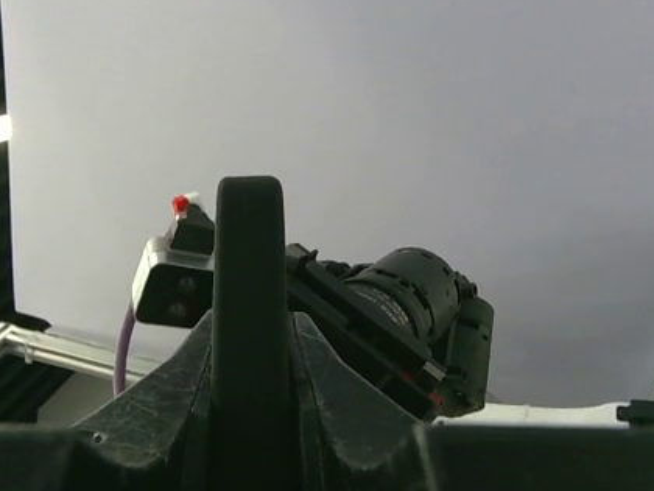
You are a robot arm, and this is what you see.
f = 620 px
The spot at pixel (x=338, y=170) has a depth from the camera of 0.763 meters.
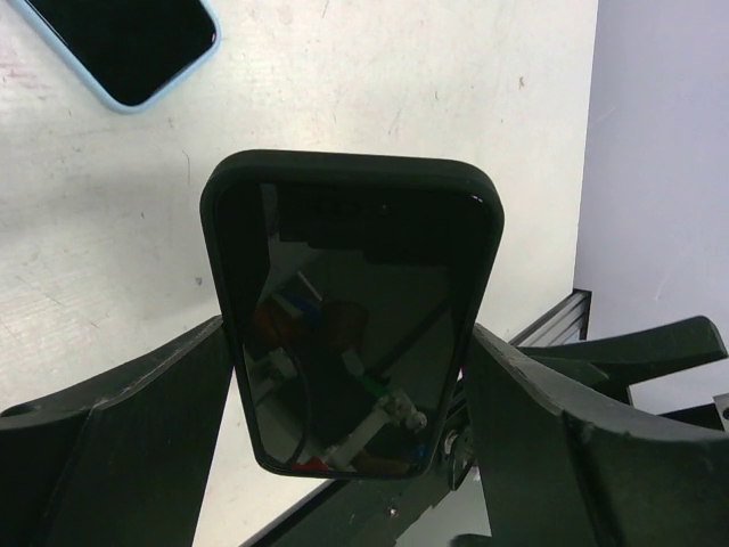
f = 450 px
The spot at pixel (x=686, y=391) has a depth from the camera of 0.701 meters.
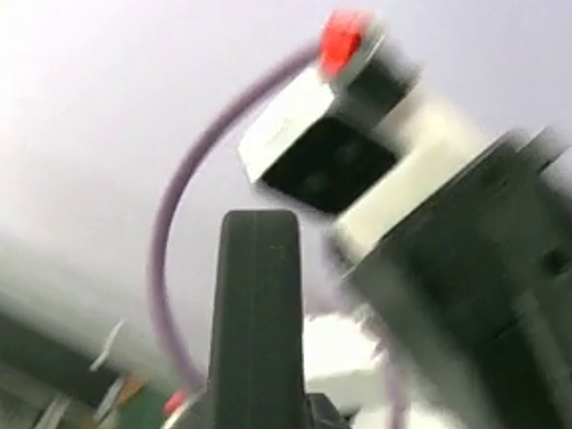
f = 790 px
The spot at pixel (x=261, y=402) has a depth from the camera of 0.092 meters.
